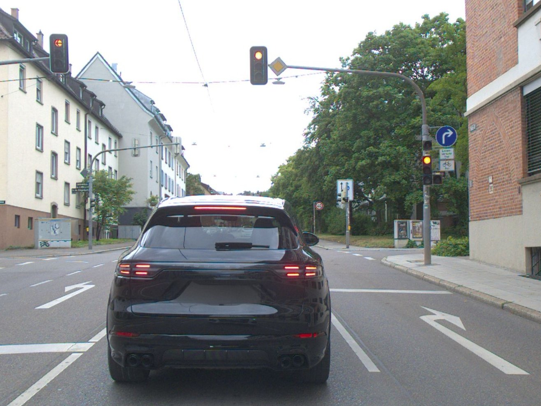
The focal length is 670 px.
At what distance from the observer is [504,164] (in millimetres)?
17330

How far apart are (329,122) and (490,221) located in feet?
111

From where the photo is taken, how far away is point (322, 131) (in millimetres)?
51156

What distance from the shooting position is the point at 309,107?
54514mm

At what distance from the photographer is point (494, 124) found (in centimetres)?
1810

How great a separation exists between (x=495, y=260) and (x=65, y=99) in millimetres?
38031

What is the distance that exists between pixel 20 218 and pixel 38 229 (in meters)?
2.10

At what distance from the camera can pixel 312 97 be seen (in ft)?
181

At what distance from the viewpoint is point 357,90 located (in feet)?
144

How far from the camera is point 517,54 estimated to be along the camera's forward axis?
1649cm

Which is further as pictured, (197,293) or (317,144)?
(317,144)

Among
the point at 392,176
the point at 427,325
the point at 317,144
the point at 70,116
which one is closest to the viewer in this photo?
the point at 427,325

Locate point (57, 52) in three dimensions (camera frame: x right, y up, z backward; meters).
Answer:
(-6.06, 4.08, -19.00)

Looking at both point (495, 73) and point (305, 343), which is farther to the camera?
point (495, 73)

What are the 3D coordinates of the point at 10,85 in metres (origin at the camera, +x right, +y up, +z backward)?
(-14.59, 6.25, -37.32)

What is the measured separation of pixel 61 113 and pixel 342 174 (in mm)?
20349

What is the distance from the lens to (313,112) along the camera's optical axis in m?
53.2

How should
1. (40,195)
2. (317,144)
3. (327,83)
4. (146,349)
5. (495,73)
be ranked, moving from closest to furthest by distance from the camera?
(146,349)
(495,73)
(40,195)
(327,83)
(317,144)

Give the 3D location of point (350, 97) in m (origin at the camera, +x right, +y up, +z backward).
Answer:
(5.18, 6.44, -42.87)

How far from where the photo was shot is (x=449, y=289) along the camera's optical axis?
46.6 ft

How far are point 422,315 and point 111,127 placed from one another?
61.5 m

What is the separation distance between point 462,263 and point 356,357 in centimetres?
1255

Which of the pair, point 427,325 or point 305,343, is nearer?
point 305,343
